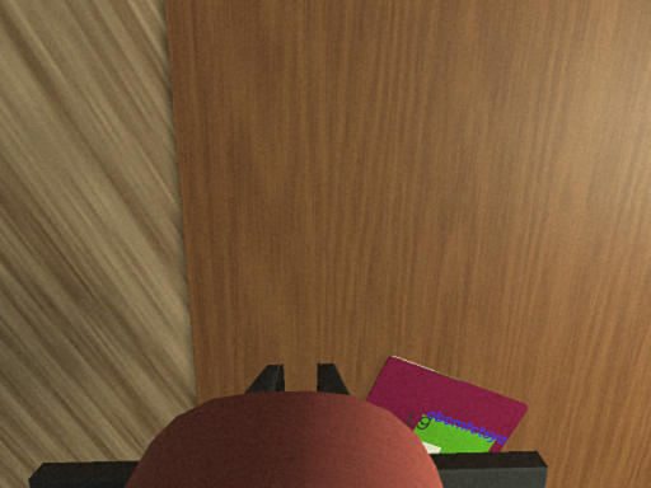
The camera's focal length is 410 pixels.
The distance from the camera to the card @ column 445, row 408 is 0.22 metres.
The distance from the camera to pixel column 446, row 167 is 0.19 metres.
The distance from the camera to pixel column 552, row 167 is 0.19 metres.
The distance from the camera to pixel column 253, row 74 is 0.17 metres.
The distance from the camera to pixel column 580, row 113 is 0.18 metres.
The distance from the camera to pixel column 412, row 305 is 0.21 metres.
